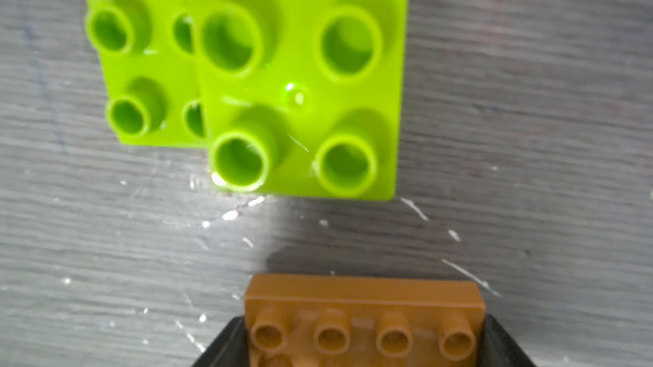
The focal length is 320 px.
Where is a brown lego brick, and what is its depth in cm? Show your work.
Pixel: (345, 338)
Endpoints: (249, 336), (477, 345)
Span in pixels = sqrt((477 - 249)^2 + (345 - 336)^2) = 228 px
Physical span: about 5.6 cm
Depth = focal length * physical span / span in pixels = 320 * 5.6 / 228 = 7.9 cm
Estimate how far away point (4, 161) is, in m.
0.086
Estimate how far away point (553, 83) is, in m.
0.071
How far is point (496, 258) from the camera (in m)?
0.086
